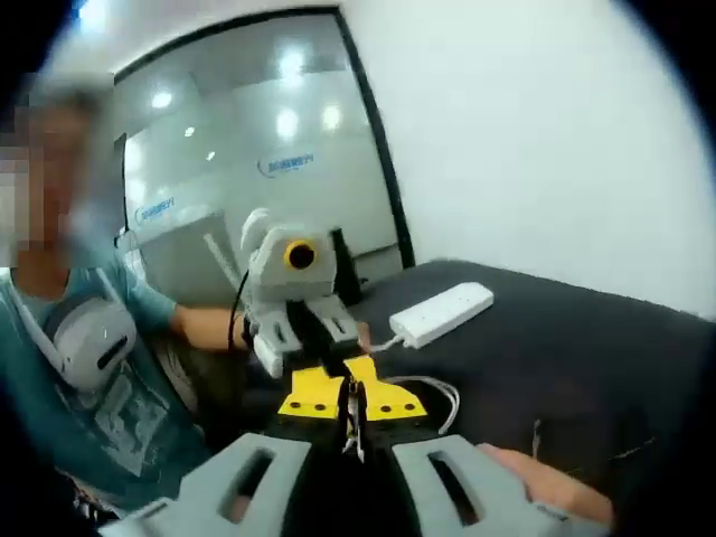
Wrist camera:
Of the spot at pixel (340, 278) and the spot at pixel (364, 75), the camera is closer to the spot at pixel (340, 278).
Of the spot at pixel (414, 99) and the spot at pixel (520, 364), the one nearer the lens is the spot at pixel (520, 364).
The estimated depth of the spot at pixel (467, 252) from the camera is 74.5 cm.
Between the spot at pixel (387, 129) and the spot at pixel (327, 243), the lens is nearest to the spot at pixel (327, 243).
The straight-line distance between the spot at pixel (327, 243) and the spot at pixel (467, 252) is 68.3 cm.
